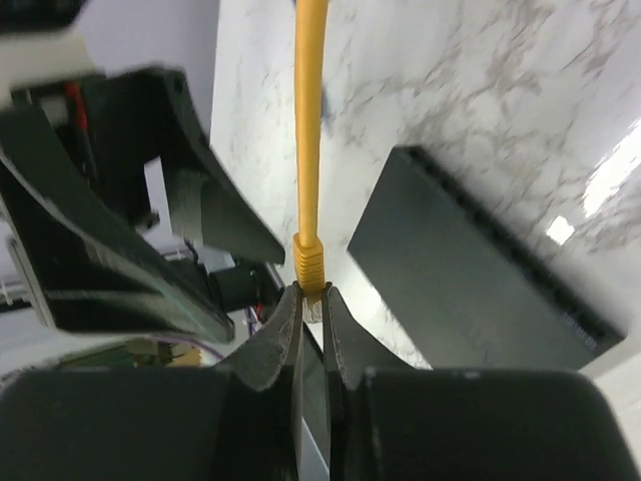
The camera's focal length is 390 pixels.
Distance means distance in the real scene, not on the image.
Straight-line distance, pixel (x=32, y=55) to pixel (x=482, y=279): 233 mm.
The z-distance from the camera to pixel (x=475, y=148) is 229 mm.
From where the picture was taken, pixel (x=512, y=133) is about 209 mm away.
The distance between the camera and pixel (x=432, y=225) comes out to 236 mm.
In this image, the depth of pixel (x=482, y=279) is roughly 211 mm.
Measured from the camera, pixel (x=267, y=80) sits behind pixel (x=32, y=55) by 279 mm.
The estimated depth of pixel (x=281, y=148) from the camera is 439 mm.
